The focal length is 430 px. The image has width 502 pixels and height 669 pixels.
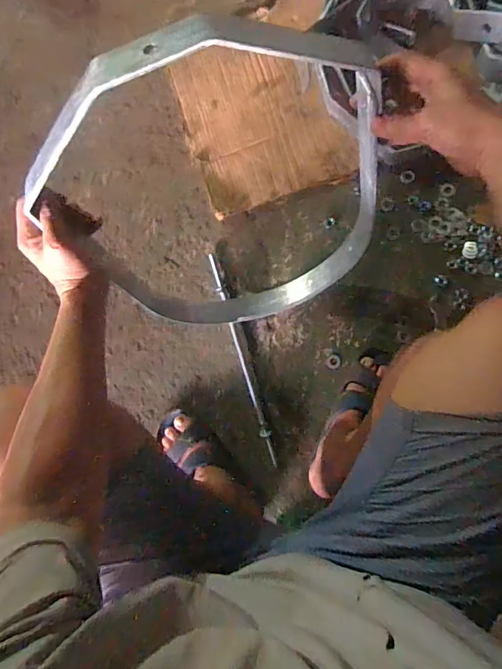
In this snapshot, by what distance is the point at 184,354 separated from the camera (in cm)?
87.8

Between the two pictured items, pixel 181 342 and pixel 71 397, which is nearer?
pixel 71 397

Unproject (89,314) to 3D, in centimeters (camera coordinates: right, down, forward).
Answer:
(-18.3, -2.2, 48.7)

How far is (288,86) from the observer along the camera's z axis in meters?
0.829

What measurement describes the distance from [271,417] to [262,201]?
0.426 metres

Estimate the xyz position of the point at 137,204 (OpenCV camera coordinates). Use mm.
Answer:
(-235, -270, 890)

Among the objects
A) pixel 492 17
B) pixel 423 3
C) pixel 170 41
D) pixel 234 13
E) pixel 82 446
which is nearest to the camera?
pixel 170 41

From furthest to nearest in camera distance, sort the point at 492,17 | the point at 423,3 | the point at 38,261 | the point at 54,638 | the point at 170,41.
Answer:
the point at 423,3 > the point at 492,17 > the point at 38,261 > the point at 170,41 > the point at 54,638

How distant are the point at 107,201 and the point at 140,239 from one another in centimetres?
10.9

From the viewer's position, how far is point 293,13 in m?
0.830

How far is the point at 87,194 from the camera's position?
2.920 feet

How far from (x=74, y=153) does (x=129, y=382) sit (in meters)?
0.488

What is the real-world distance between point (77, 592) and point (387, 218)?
737mm

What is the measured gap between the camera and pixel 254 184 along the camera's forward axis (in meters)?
0.843

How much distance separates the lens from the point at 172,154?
887mm

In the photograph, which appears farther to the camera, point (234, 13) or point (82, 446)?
point (234, 13)

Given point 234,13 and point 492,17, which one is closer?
point 492,17

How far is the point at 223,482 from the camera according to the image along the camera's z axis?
2.643 feet

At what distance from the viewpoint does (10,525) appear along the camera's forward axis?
357 millimetres

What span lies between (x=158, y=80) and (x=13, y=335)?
0.627 metres

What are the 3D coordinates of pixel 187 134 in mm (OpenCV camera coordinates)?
(-128, -407, 872)

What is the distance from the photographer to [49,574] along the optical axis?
32.2cm

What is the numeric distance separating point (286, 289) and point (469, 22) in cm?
49.9
